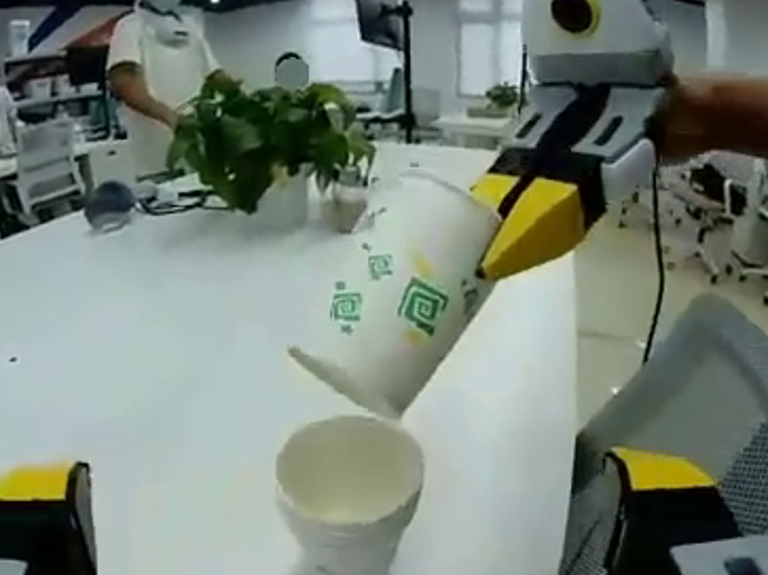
The white paper cup seen at column 407, row 292 — how wide is it in reality?
A. 5.2 cm
B. 13.2 cm
C. 20.9 cm
D. 8.3 cm
-> A
Along its longest axis, how long is the white paper cup seen at column 407, row 292?
A. 5.5 cm
B. 8.8 cm
C. 23.0 cm
D. 14.2 cm
-> B
The white paper cup seen at column 407, row 292 and the leafy plant seen at column 242, row 138: which is further from the camera?
A. the white paper cup
B. the leafy plant
-> B
